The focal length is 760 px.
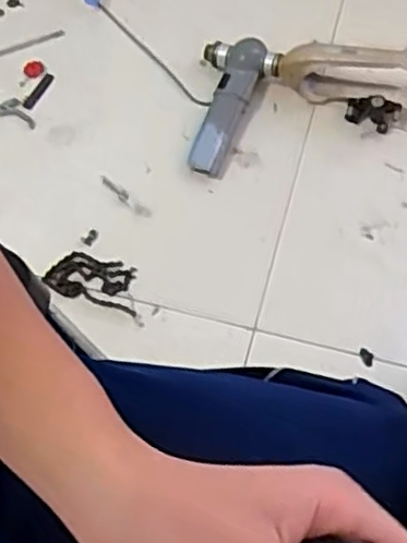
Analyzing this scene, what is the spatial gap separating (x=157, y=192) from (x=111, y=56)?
29.0 centimetres

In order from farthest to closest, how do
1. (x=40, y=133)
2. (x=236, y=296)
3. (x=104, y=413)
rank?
(x=40, y=133) > (x=236, y=296) > (x=104, y=413)

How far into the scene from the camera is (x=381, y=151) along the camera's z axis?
4.025 feet

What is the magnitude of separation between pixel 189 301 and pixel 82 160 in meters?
0.32

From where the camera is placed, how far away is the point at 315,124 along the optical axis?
1.27 metres

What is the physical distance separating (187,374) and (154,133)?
757 mm

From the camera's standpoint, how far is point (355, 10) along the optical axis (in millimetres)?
1429

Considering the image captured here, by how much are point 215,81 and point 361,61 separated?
0.25 meters

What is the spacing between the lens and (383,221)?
1.17 metres

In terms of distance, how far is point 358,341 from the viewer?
109.4cm

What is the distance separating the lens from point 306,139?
1262 millimetres

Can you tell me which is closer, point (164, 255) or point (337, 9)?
point (164, 255)

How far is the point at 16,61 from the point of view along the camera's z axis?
133.6 cm

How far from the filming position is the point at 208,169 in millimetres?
1236

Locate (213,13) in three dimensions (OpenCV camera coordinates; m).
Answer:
(0.018, -0.485, 1.409)

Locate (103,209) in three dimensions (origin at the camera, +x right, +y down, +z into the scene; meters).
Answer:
(-0.161, -0.099, 1.215)

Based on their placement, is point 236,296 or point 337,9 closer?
point 236,296

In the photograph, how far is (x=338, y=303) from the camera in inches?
44.21

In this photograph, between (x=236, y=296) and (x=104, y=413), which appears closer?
(x=104, y=413)

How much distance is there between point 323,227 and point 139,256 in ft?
0.95

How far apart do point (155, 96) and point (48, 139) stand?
0.20 meters

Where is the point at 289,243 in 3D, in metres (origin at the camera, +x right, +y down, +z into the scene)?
(0.134, -0.044, 1.178)

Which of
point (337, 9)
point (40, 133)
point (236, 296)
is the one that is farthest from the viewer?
point (337, 9)
